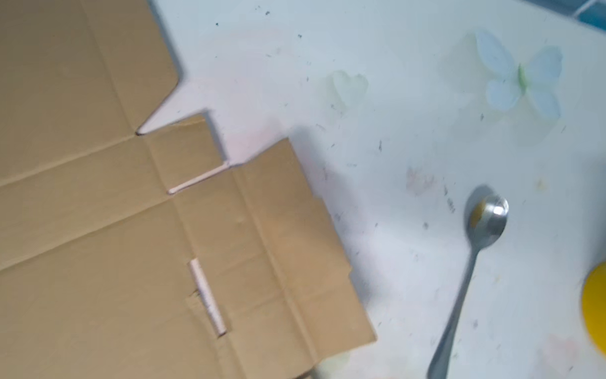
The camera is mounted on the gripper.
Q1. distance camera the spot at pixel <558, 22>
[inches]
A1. 15.2 inches

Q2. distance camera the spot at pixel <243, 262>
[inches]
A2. 10.4 inches

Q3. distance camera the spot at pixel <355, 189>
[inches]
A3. 11.7 inches

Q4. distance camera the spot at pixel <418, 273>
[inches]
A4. 11.4 inches

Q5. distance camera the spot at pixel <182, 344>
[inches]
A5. 9.5 inches

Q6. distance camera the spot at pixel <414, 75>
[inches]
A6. 13.2 inches

